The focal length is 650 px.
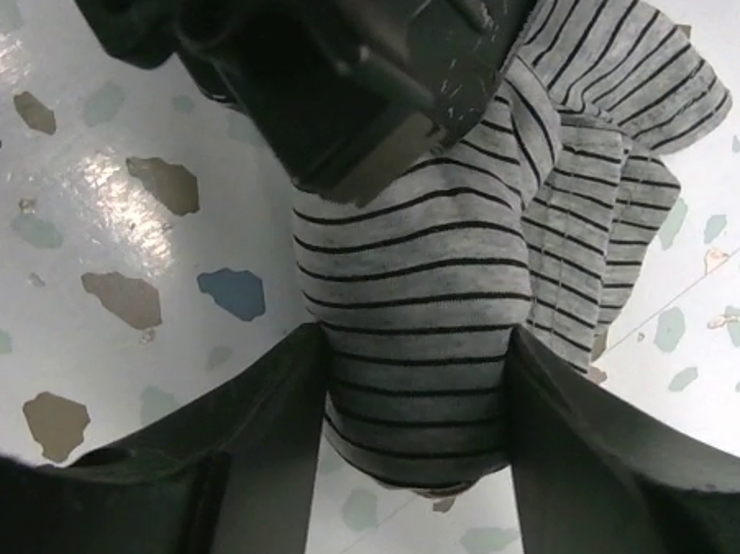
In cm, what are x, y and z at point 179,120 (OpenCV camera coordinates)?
(-4.5, -3.7, 15.5)

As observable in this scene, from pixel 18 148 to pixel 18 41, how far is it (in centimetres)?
2.3

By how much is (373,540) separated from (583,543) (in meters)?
0.14

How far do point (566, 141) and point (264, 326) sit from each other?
0.298 feet

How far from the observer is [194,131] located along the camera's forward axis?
15.6cm

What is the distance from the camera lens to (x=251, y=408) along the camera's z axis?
9.5cm

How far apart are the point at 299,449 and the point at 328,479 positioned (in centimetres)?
7.9

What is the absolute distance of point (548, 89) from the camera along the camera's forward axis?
15.1cm

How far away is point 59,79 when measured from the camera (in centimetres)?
14.8

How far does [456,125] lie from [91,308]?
10.1 centimetres

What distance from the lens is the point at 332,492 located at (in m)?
0.19

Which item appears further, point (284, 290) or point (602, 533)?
point (284, 290)

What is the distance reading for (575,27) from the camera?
0.15 meters

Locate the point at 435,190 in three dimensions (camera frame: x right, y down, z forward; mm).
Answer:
(13, -17, 128)

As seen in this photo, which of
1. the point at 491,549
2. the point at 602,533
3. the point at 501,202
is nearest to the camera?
the point at 602,533

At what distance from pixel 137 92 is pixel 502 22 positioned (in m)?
0.09

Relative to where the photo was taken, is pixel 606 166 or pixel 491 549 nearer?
pixel 606 166

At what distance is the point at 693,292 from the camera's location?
0.20 m

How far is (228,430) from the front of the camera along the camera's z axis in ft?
0.28

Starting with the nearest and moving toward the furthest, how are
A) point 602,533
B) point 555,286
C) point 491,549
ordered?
point 602,533 < point 555,286 < point 491,549

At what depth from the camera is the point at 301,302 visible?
0.17 meters

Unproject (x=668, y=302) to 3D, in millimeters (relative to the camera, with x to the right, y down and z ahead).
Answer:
(94, 8, 198)

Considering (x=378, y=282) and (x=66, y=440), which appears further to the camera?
(x=66, y=440)
